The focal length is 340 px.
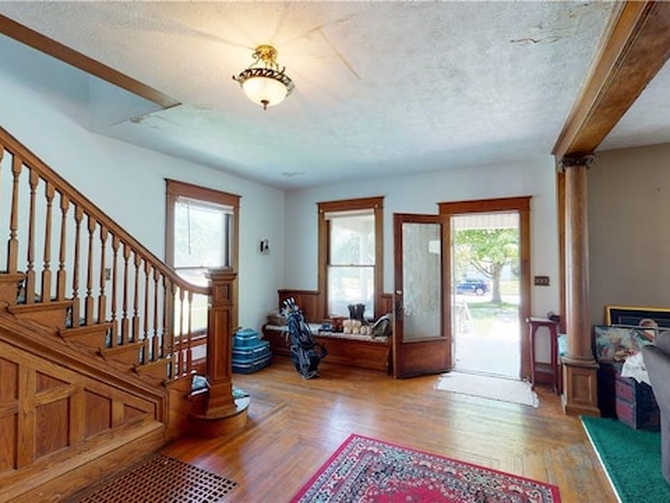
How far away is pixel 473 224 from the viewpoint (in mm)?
5542

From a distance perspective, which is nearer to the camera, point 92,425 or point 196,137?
point 92,425

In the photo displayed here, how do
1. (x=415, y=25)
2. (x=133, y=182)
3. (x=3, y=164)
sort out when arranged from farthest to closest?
(x=133, y=182) → (x=3, y=164) → (x=415, y=25)

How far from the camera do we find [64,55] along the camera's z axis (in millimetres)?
2244

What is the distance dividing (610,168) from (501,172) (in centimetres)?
112

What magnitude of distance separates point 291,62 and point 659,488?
11.6ft

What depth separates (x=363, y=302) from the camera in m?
5.23

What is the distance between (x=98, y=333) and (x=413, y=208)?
3855mm

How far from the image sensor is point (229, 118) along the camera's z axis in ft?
9.80

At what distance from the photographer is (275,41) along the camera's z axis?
1911 millimetres

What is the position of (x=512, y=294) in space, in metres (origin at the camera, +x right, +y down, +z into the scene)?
(4.32, 1.03, 8.07)

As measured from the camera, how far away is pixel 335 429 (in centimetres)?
290

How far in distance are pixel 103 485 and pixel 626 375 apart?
4.06m

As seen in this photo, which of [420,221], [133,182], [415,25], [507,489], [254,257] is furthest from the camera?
[254,257]

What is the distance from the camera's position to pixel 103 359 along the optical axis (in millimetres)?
2335

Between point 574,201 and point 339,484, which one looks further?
point 574,201

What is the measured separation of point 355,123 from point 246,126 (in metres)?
1.01

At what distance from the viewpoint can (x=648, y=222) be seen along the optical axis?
3.59 metres

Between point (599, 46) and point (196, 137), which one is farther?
point (196, 137)

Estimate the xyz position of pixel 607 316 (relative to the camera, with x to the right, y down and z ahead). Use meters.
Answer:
(3.03, 0.72, 3.66)

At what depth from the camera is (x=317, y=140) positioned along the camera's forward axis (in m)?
3.50

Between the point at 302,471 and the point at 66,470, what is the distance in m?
1.43

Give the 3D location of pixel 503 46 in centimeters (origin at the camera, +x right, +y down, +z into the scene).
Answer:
(97, -118, 192)
